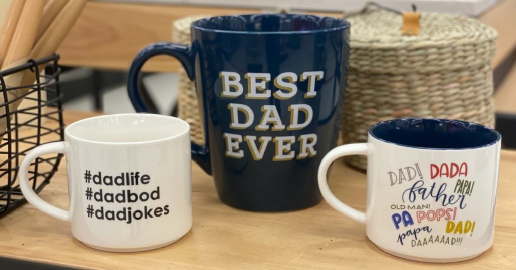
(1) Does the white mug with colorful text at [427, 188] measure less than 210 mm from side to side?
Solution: yes
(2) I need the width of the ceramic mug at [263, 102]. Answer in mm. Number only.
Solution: 168
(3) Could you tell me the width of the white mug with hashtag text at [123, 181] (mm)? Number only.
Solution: 126
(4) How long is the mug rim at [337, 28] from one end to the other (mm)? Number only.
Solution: 132
